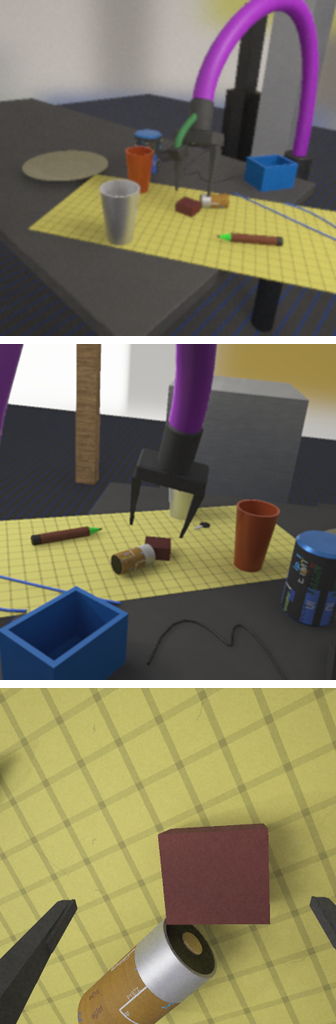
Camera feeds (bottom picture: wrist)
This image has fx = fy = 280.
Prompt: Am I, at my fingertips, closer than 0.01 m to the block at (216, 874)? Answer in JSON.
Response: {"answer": false}

